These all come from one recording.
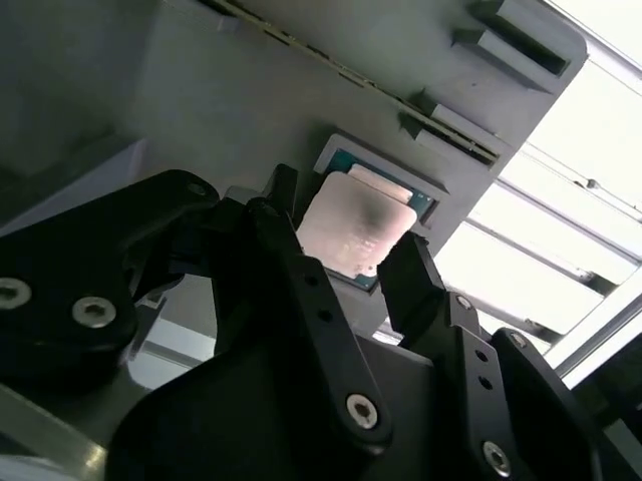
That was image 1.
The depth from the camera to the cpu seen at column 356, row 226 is 17.0 centimeters.
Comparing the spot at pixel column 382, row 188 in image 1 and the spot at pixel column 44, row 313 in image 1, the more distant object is the spot at pixel column 382, row 188 in image 1.
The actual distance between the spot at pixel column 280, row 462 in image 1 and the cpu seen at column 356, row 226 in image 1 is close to 12.0 centimeters.
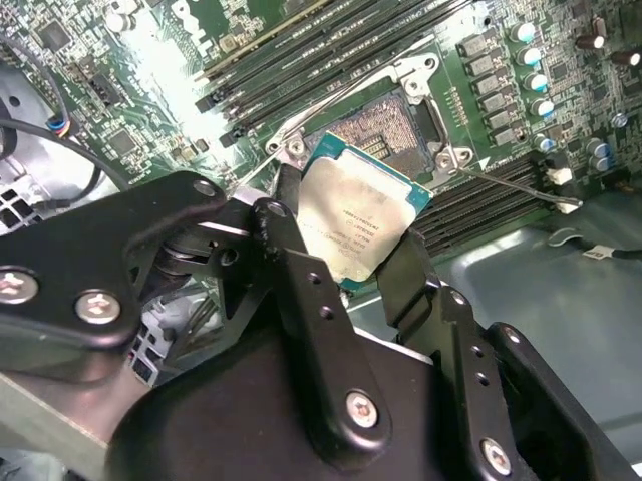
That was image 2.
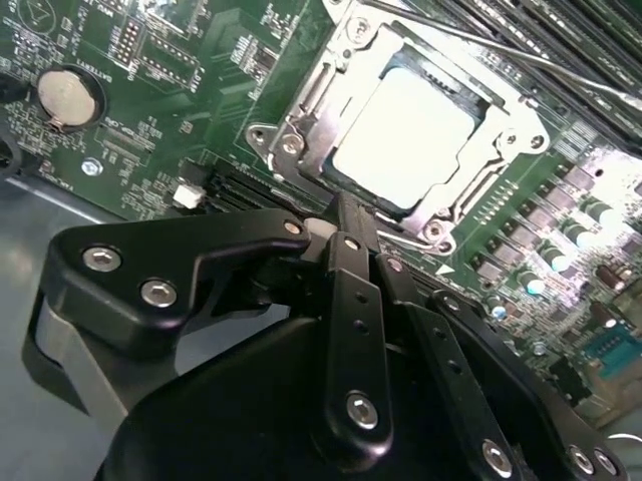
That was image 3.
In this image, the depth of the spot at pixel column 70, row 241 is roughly 7.1 centimeters.
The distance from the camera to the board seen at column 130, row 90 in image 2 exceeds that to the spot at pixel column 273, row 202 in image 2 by 9.8 centimeters.
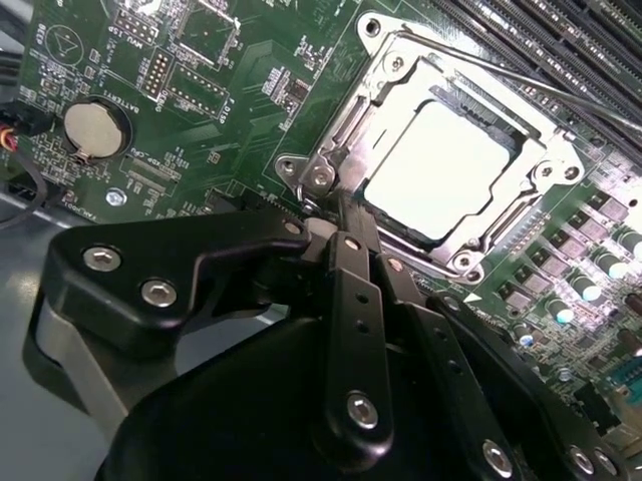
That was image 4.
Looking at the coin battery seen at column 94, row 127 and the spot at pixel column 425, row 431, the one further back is the coin battery seen at column 94, row 127.
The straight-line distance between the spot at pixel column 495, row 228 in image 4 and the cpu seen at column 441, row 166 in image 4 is 3.9 centimeters.
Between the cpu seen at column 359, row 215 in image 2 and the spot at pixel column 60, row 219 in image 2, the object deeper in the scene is the cpu seen at column 359, row 215 in image 2.
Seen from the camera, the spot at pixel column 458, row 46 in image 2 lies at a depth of 20.2 centimeters.
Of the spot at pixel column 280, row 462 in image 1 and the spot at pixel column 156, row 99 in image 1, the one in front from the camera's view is the spot at pixel column 280, row 462 in image 1.
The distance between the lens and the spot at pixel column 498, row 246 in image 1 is 19.8 centimeters.
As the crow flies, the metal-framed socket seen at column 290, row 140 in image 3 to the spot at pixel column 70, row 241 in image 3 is 9.6 centimeters.
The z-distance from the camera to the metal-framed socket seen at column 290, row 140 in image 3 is 15.2 centimeters.
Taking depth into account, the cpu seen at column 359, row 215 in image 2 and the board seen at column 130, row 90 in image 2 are 15.5 centimeters apart.
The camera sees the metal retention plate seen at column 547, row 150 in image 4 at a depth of 14.7 centimeters.
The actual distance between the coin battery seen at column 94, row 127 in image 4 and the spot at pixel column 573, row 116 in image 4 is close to 17.4 centimeters.
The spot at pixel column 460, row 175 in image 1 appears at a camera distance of 17.2 centimeters.
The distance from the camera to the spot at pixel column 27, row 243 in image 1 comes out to 6.8 centimeters.
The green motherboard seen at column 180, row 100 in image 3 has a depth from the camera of 15.1 centimeters.
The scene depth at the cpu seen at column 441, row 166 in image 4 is 14.6 centimeters.
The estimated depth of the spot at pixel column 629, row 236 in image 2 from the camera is 21.0 centimeters.
